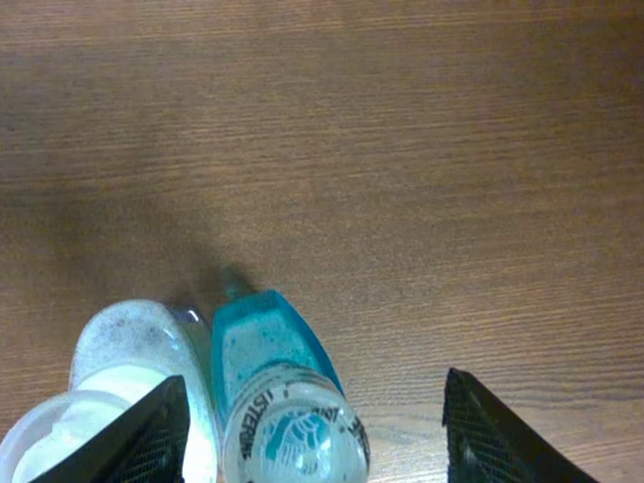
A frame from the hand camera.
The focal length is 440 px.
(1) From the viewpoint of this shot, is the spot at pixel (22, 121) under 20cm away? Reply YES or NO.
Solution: NO
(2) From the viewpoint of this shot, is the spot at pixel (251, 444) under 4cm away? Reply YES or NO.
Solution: NO
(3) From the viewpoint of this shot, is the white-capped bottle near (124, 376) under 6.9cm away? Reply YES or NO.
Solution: NO
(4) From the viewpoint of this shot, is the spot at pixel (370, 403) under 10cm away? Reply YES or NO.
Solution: NO
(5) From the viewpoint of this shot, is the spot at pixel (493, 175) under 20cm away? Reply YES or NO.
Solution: NO
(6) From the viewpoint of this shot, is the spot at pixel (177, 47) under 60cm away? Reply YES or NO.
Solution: YES
